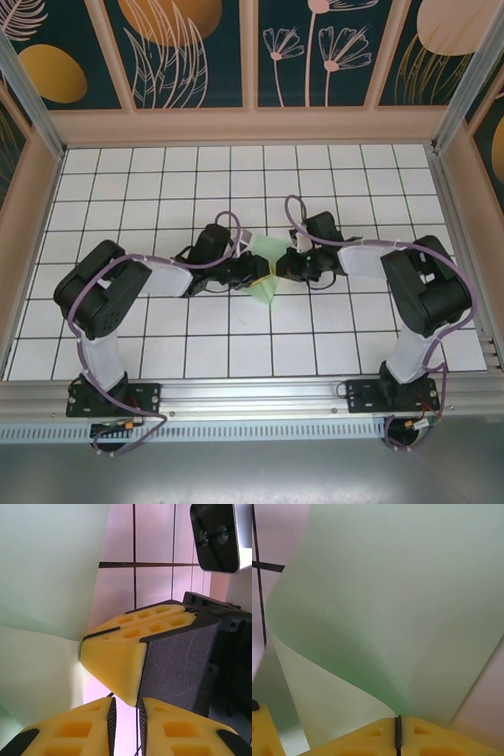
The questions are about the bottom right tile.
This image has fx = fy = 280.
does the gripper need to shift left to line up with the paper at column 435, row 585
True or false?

False.

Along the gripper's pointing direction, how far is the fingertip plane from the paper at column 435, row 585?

1.4 cm.

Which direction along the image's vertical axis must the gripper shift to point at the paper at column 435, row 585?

Up.

